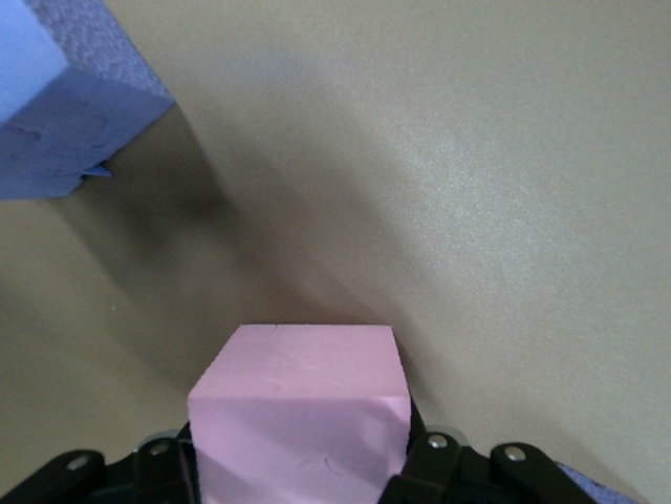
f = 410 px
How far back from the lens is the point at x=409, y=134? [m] 0.152 meters.
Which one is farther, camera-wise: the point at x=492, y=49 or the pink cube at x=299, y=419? The point at x=492, y=49.
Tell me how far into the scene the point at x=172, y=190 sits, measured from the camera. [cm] 16.1 centimeters.
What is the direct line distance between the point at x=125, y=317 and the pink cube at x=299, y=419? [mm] 104 millimeters.
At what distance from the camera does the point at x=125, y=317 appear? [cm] 17.1 centimeters.
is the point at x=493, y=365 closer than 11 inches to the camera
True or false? True.
